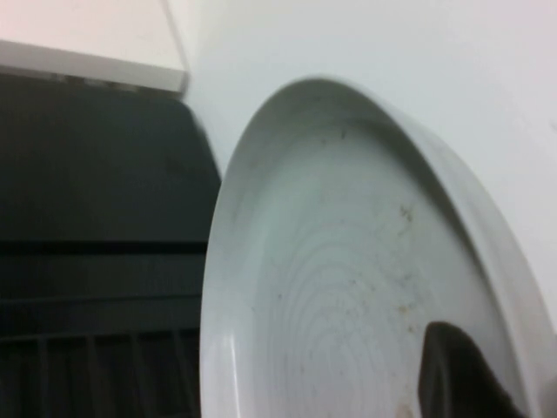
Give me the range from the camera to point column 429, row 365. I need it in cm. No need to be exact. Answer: The depth is 11 centimetres.
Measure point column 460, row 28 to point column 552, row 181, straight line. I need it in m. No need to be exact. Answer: That's roughly 0.11 metres.
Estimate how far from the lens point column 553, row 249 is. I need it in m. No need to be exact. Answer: I'd say 0.26 metres.
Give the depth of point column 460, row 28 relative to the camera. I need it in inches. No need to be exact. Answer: Approximately 12 inches.
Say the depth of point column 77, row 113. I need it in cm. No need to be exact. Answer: I'd estimate 54 centimetres.
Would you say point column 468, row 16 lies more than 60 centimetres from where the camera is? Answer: no
